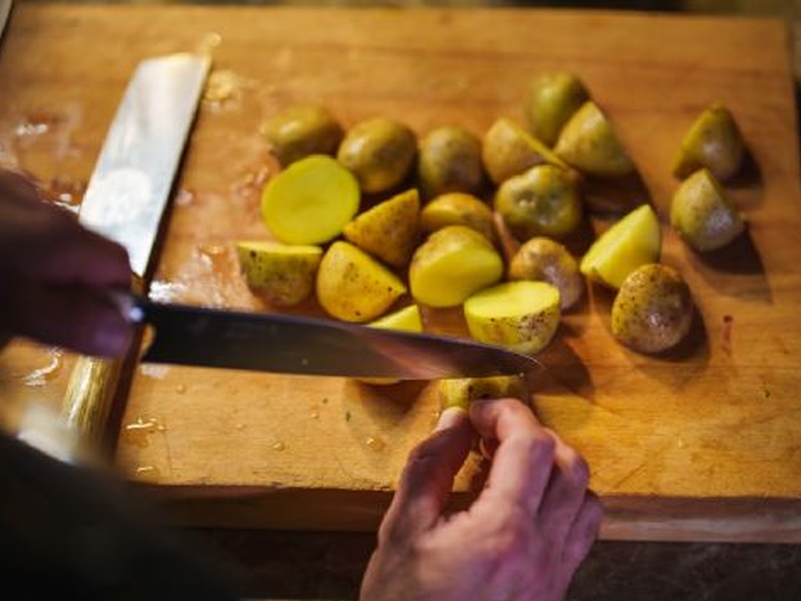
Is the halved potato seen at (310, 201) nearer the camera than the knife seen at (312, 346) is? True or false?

False.

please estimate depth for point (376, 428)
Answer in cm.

Approx. 64.9 cm.

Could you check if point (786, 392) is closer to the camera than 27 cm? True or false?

False.

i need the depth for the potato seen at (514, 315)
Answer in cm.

Approx. 65.0 cm.

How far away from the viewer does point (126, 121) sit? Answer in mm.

Approx. 737 mm.

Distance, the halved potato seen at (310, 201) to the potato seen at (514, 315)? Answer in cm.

Approx. 13.0 cm.

